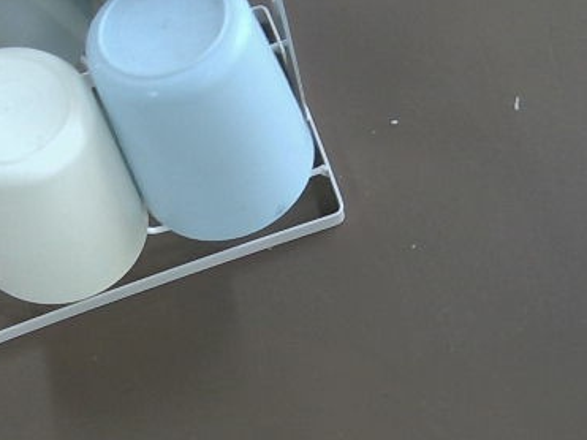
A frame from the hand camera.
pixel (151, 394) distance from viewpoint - 36.3 centimeters.
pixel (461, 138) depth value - 39.1 centimeters.
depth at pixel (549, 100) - 39.3 centimeters.
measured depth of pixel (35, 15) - 30.8 centimeters.
